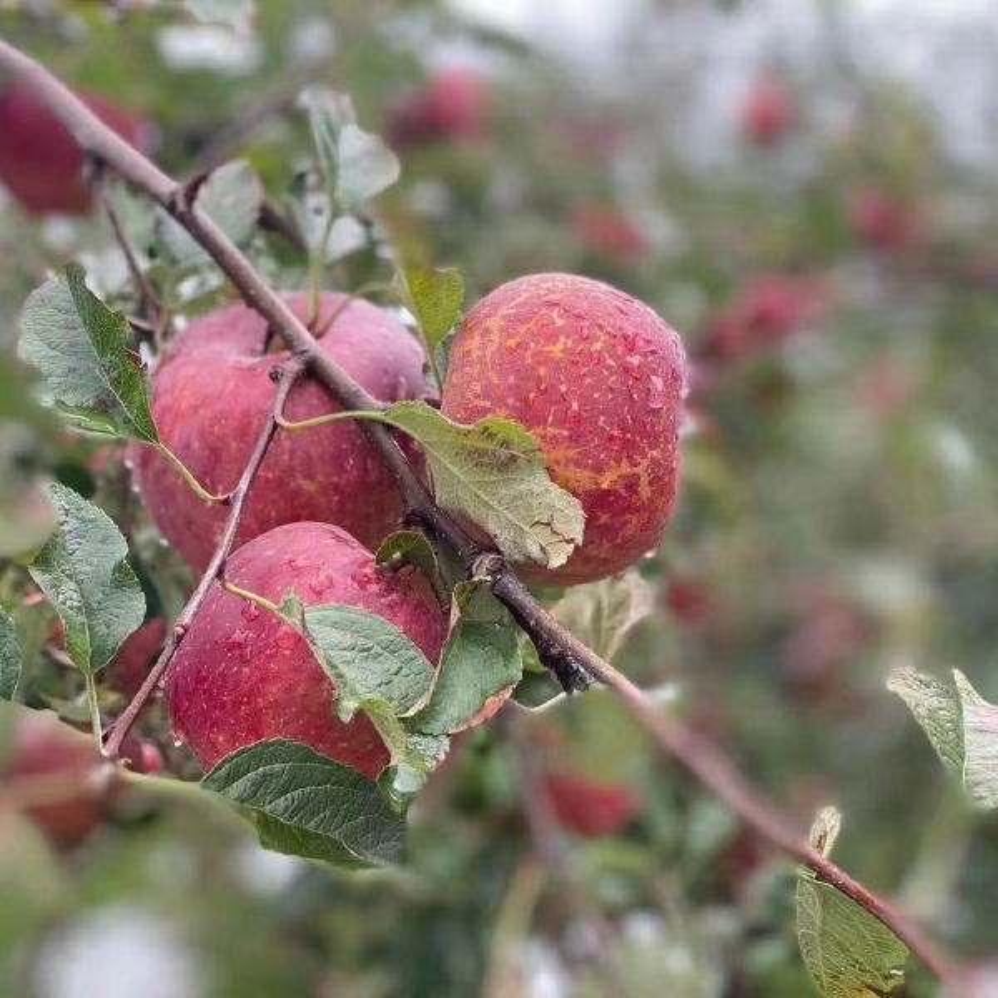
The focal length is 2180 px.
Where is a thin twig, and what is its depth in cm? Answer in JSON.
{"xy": [215, 564], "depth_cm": 54.3}
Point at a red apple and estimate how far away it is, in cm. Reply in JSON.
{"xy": [581, 405], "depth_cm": 55.6}
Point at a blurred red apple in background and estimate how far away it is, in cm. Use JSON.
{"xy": [439, 110], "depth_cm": 157.2}
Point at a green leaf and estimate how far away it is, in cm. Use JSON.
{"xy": [496, 483], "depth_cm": 54.5}
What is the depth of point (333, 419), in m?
0.572
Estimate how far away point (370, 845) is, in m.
0.531
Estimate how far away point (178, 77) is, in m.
1.077
